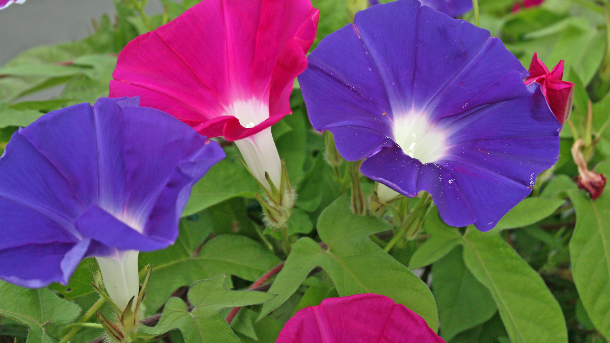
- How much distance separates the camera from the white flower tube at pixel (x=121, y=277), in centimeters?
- 34.0 centimeters
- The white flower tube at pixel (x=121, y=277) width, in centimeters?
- 1.2 centimeters
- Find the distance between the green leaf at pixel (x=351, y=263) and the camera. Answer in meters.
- 0.370 meters
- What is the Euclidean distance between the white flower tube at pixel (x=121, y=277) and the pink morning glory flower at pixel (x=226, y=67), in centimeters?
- 8.4 centimeters
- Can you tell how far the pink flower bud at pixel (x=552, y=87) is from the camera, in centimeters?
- 35.1 centimeters
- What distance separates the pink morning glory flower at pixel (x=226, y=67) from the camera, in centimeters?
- 36.2 centimeters
